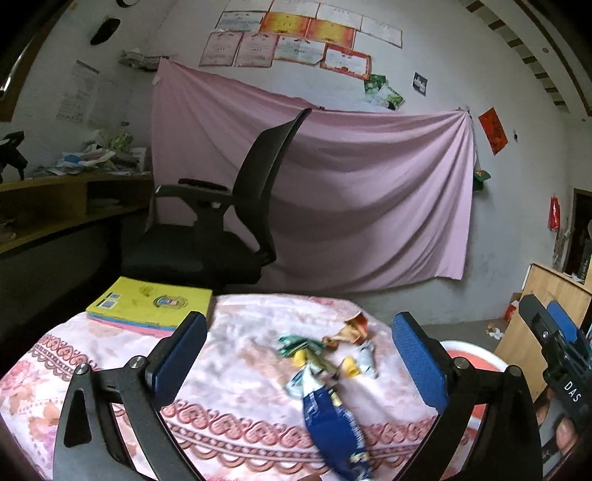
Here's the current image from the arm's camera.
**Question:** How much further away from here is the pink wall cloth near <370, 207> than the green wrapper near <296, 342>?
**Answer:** Approx. 31.7 inches.

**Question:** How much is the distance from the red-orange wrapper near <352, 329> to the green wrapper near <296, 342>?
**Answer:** Approx. 3.8 inches.

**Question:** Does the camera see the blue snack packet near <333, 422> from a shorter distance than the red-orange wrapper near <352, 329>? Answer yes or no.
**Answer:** Yes.

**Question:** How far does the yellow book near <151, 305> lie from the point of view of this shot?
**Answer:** Approx. 12.2 inches.

